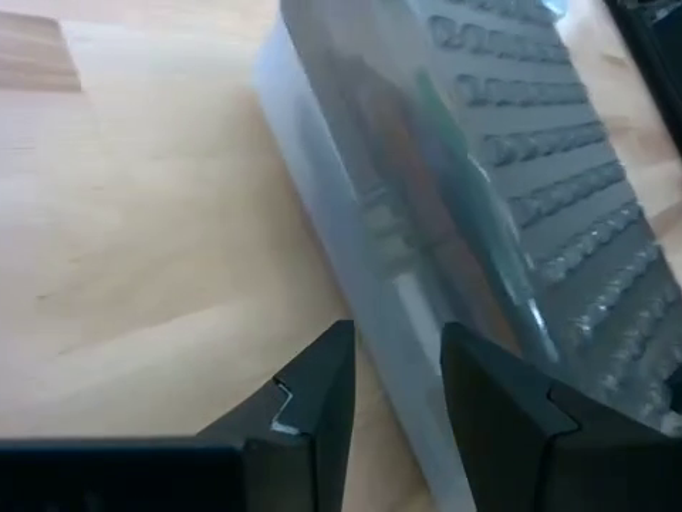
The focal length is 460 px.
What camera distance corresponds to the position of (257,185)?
0.147 m

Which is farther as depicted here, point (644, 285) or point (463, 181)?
point (644, 285)

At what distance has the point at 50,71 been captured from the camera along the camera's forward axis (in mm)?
121

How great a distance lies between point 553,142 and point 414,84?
62mm

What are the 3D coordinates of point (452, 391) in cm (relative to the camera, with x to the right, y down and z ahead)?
(2.3, 2.8, 9.4)

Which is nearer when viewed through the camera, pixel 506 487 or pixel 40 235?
pixel 506 487

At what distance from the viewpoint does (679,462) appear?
0.037 meters

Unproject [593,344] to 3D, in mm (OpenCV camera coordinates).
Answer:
(68, 24, 120)

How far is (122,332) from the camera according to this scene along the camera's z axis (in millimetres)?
112

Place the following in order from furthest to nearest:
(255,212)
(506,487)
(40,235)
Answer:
(255,212), (40,235), (506,487)

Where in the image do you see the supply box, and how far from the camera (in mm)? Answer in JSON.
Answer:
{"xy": [523, 185], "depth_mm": 127}

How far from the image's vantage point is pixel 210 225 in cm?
13.4

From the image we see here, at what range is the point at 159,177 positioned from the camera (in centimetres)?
12.9

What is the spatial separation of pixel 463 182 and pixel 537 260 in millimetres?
28

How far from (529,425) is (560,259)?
76mm

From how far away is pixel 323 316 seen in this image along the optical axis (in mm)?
146

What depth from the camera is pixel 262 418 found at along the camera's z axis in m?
0.062

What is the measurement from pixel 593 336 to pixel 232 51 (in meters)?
0.143
